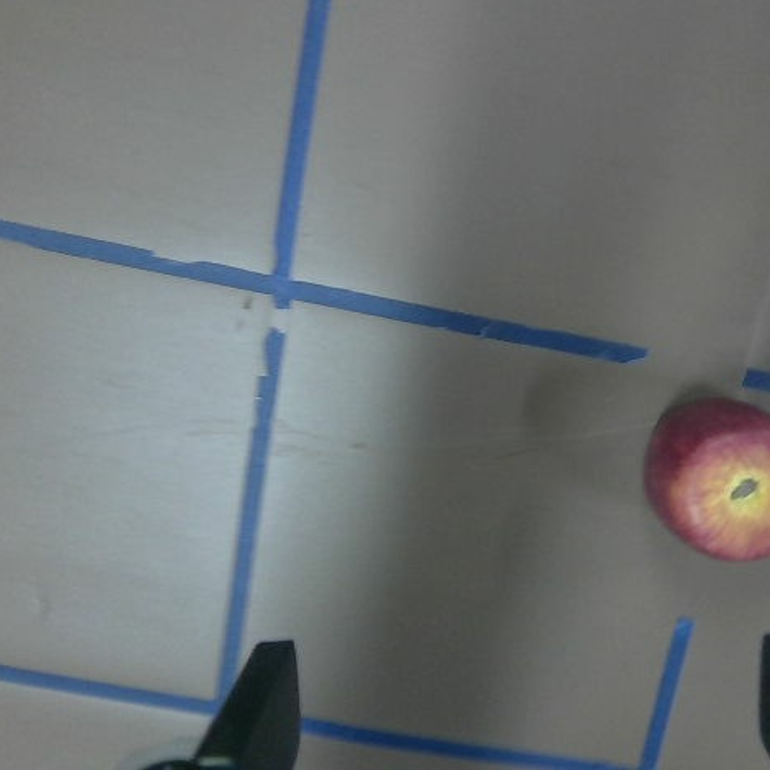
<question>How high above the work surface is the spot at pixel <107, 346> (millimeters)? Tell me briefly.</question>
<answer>Its height is 0 mm.</answer>
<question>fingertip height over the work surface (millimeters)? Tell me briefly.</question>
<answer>The drop is 231 mm.</answer>
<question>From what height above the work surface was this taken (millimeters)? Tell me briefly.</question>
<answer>It's 376 mm up.</answer>
